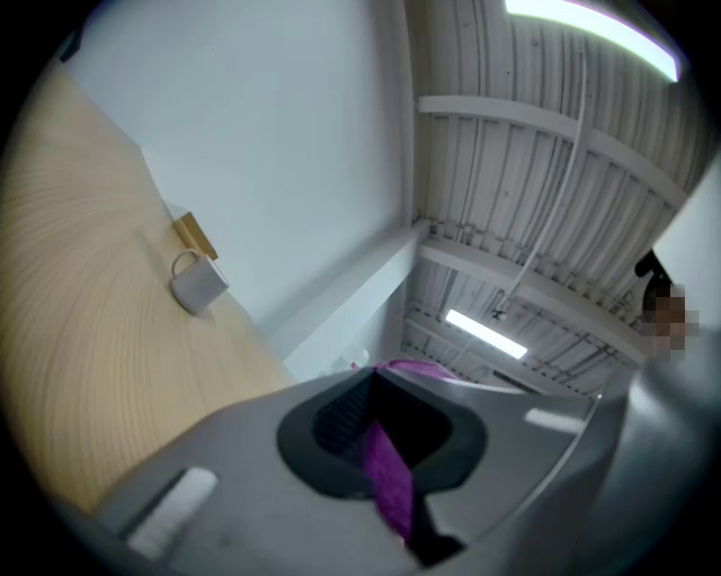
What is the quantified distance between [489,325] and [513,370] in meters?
1.100

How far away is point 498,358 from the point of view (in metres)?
2.498

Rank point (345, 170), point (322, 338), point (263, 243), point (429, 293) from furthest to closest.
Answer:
point (429, 293) > point (322, 338) > point (345, 170) > point (263, 243)

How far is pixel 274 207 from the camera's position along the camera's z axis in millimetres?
787

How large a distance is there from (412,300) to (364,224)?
85.60 inches

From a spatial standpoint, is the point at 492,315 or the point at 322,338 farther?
the point at 492,315

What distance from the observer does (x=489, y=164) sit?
1.170 meters

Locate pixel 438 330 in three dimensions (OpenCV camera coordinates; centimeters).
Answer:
(133.8, 84.7, 311.1)

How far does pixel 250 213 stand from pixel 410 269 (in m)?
1.716

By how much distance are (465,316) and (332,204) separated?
1896 millimetres

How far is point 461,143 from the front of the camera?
1192mm

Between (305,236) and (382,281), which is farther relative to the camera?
(382,281)

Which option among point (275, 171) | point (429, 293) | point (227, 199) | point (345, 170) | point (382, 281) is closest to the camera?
point (227, 199)

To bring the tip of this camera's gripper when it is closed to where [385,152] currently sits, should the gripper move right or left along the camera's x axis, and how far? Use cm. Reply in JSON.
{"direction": "right", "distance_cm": 12.5}

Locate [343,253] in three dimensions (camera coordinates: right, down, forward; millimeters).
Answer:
(-215, -268, 1354)

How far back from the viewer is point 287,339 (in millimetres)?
1063

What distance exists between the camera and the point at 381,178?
4.230 feet

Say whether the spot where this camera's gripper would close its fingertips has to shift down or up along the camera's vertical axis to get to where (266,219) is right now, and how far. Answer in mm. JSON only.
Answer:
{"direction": "up", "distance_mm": 406}

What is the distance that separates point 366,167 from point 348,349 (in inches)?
65.77

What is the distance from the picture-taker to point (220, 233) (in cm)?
62.5

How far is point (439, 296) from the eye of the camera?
2700 millimetres

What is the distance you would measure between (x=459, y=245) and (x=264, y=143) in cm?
204.3

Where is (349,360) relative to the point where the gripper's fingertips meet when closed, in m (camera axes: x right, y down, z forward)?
(-0.206, 0.692, 1.513)

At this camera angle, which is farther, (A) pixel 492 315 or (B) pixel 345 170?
(A) pixel 492 315

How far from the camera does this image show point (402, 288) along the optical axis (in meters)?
2.551

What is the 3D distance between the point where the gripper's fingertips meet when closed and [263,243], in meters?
0.970

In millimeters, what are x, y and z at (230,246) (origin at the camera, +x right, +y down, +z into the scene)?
(-685, -196, 691)
